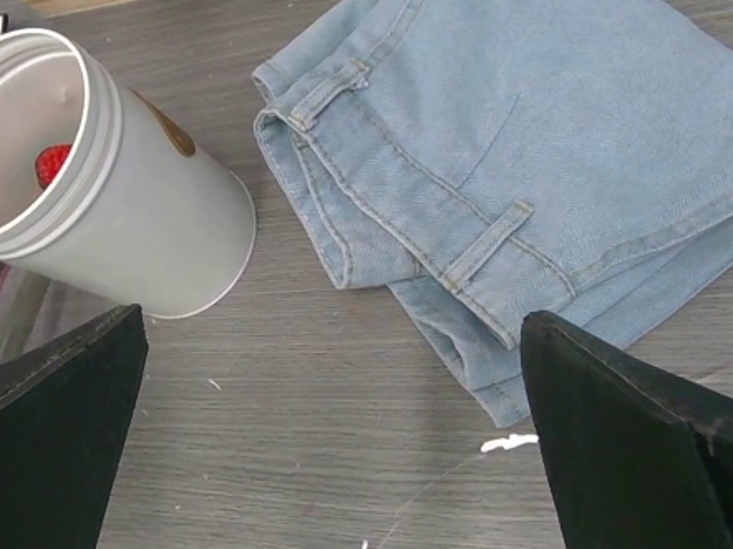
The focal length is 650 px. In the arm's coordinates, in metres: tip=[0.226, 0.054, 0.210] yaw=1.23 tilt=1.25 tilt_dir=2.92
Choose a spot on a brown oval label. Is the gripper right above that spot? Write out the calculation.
Brown oval label: at (179, 138)
Going straight down, the gripper lands at: (470, 412)
Error right in the image ≈ -0.128 m
Error up in the image ≈ 0.136 m
Image right, in the arm's axes = (cos(yaw), sin(yaw)) = (cos(1.23), sin(1.23)) = (0.334, 0.942)
Image up, in the arm's axes = (-sin(yaw), cos(yaw)) = (-0.942, 0.334)
Move = error right * image right + error up * image up = -0.128 * (0.334, 0.942) + 0.136 * (-0.942, 0.334) = (-0.171, -0.075) m
New position = tip + move = (0.226, 0.054) + (-0.171, -0.075) = (0.055, -0.021) m
Length of the move = sqrt((-0.171)^2 + (-0.075)^2) = 0.187 m
Lined up (within 0.02 m)? 0.187 >= 0.02, so no
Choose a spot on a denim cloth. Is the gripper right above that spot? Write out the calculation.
Denim cloth: at (501, 138)
Going straight down, the gripper lands at: (470, 412)
Error right in the image ≈ 0.030 m
Error up in the image ≈ 0.140 m
Image right, in the arm's axes = (cos(yaw), sin(yaw)) = (cos(1.23), sin(1.23)) = (0.334, 0.942)
Image up, in the arm's axes = (-sin(yaw), cos(yaw)) = (-0.942, 0.334)
Move = error right * image right + error up * image up = 0.030 * (0.334, 0.942) + 0.140 * (-0.942, 0.334) = (-0.122, 0.075) m
New position = tip + move = (0.226, 0.054) + (-0.122, 0.075) = (0.104, 0.129) m
Length of the move = sqrt((-0.122)^2 + 0.075^2) = 0.143 m
Lined up (within 0.02 m)? 0.143 >= 0.02, so no
